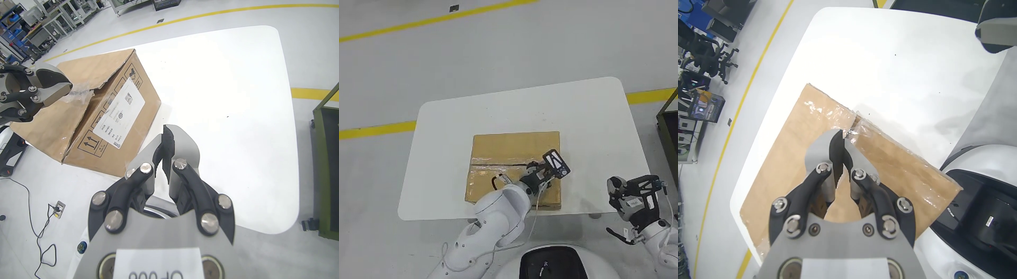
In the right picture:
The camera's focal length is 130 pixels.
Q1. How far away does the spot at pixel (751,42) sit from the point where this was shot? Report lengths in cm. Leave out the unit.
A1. 204.9

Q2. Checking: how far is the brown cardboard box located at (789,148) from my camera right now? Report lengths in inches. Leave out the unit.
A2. 8.3

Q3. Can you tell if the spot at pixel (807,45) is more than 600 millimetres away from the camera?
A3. nope

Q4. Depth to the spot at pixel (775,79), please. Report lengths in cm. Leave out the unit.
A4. 158.2

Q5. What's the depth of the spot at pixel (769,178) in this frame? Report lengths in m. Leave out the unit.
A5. 0.227

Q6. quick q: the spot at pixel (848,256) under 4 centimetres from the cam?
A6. nope

